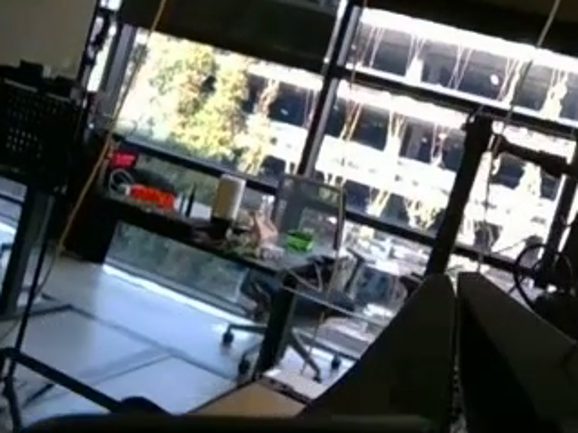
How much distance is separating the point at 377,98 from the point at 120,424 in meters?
3.64

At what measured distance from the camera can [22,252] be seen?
10.476 ft

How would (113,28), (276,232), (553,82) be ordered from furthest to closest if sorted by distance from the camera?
(113,28) → (553,82) → (276,232)

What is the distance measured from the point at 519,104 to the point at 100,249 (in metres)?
2.96

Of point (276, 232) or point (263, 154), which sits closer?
point (276, 232)

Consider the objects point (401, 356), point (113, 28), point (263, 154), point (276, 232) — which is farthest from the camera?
point (113, 28)

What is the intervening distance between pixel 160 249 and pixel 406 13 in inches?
88.26

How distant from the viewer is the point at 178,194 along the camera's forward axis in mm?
3043

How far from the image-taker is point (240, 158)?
391.2cm

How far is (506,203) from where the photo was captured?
329.5 centimetres

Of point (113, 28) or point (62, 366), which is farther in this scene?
point (113, 28)

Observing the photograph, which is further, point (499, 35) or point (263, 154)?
point (263, 154)

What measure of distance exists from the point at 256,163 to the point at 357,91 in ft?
2.65

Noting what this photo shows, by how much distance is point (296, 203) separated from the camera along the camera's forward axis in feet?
11.30

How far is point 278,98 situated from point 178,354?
1.65 meters

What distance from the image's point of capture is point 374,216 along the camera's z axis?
3.58 metres

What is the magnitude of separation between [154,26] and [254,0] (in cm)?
72.8

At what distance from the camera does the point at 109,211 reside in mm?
2602

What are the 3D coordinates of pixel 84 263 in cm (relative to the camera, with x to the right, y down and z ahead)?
(-139.8, 32.4, 441.2)

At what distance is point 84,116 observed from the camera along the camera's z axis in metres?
2.51

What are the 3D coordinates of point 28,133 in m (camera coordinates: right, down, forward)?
(-1.047, -0.344, 2.600)

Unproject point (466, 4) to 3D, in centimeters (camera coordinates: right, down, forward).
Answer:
(104.9, -126.4, 332.4)

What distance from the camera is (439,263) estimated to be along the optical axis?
4.436 ft
